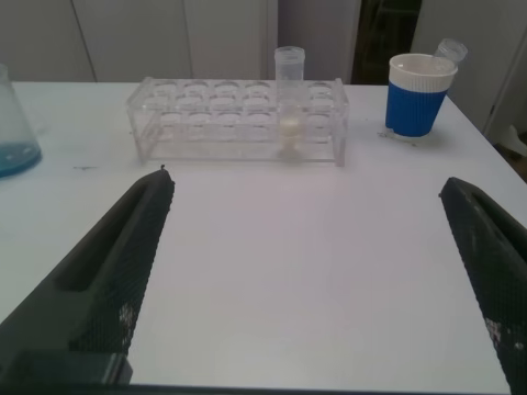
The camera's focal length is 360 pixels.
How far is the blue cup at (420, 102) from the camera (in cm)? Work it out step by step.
Physical size ≈ 10.1 cm
Endpoints: (418, 136), (424, 55)
Size in pixels = √((424 − 418)² + (136 − 55)²) = 81 px
Depth = focal length × physical size / size in pixels = 360 × 10.1 / 81 = 44.9 cm
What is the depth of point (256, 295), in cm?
27.8
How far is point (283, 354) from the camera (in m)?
0.242
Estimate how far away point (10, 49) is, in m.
1.216
